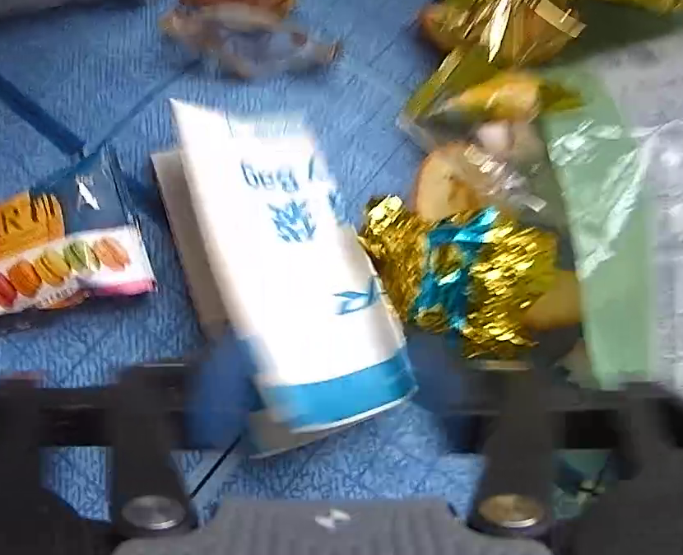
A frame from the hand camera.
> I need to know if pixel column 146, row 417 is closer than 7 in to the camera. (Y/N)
Y
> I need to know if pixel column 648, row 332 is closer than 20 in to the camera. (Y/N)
Y
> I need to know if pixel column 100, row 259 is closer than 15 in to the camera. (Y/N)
Y
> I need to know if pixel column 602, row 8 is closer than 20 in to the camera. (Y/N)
Y
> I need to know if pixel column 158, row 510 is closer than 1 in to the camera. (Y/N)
N
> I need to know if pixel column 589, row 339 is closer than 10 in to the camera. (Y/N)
Y
